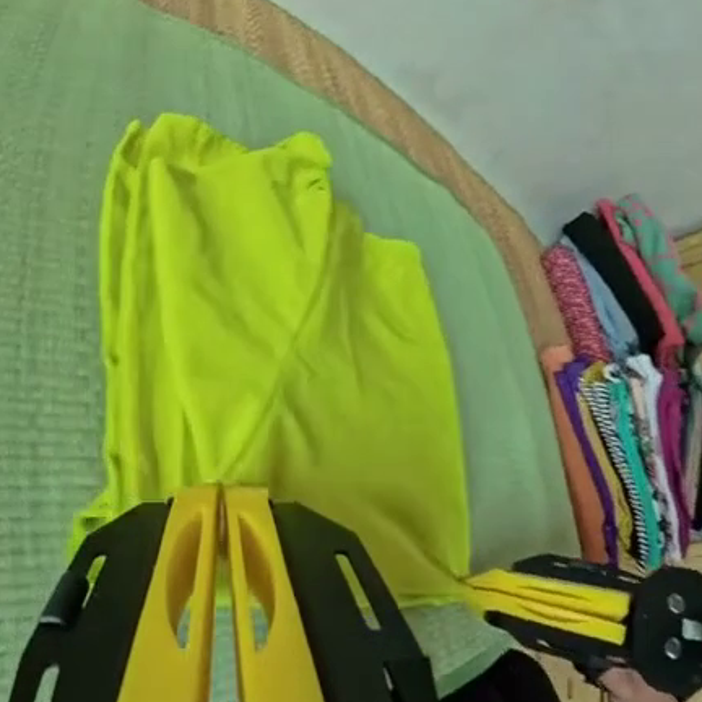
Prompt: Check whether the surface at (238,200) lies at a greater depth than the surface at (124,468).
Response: yes

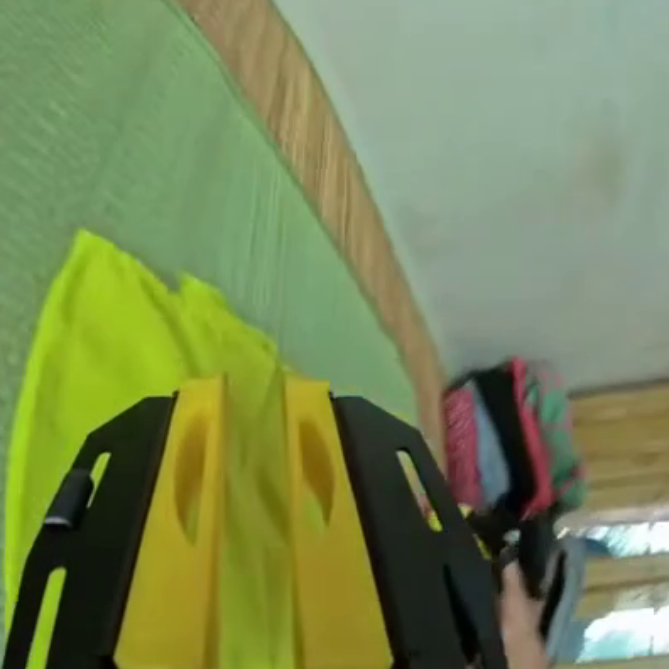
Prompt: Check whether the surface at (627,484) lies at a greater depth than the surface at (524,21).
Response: yes

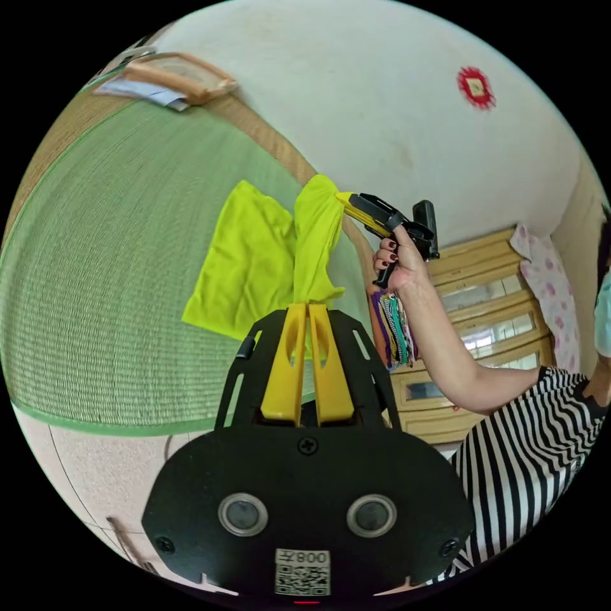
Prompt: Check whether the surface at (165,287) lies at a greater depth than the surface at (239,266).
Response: no

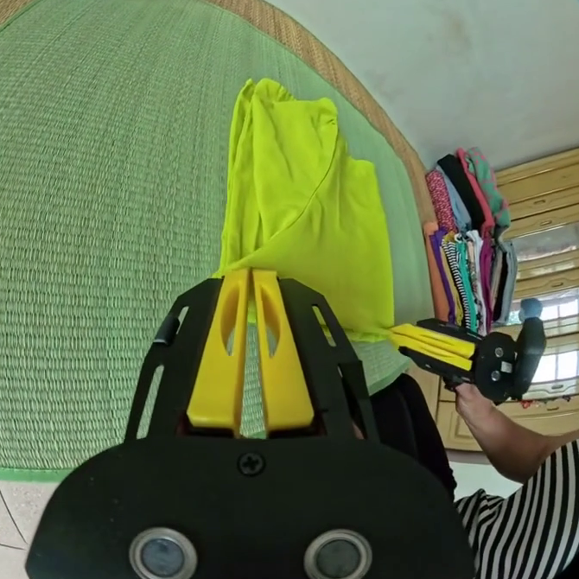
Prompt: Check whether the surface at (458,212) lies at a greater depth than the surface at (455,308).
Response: yes

